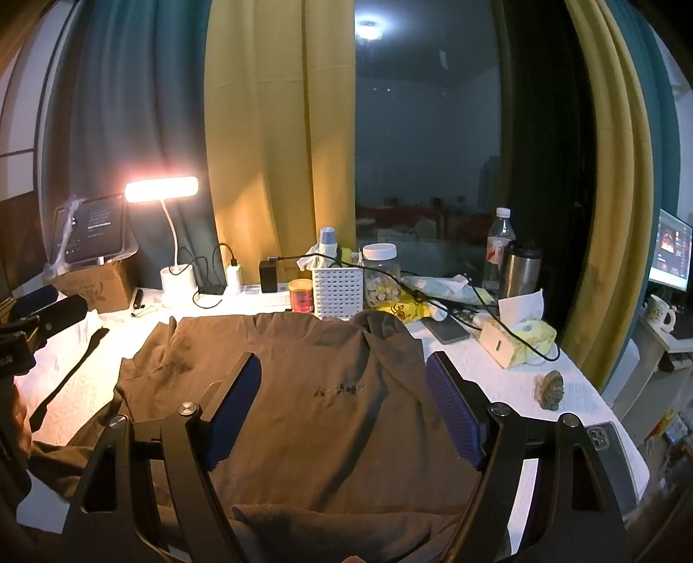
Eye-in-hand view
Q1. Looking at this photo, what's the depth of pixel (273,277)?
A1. 57.4 cm

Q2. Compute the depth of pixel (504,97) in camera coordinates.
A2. 66.2 cm

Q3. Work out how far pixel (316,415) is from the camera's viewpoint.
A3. 30.5 cm

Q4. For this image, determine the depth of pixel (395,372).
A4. 36.0 cm

